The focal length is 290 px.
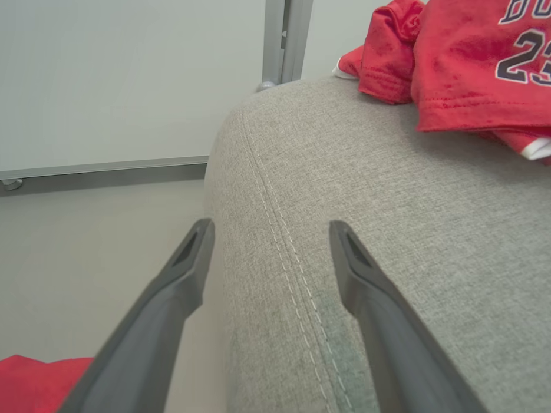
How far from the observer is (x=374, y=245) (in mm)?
145

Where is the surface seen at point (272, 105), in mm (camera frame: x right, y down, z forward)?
(-3, -91, 261)

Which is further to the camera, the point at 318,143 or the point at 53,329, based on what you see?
the point at 53,329

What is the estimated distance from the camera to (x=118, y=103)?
20.00 inches

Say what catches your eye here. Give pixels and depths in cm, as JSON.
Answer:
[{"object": "metal rail", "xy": [60, 169], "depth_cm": 56.5}]

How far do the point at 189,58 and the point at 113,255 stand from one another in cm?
37.7

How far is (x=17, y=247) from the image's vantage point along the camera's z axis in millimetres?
504

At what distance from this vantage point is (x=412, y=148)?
0.190 m

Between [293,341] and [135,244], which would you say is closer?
[293,341]

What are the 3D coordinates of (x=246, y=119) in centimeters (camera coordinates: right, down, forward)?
(-2.6, -7.9, 26.2)

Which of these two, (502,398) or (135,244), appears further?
(135,244)

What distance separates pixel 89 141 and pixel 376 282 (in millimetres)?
622

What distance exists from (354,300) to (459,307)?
6.4 cm

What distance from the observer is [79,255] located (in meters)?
0.506

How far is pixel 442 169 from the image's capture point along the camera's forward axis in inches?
6.87

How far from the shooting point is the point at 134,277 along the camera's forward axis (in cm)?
48.6

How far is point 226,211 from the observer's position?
220mm

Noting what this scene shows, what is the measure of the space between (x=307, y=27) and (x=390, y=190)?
0.458m
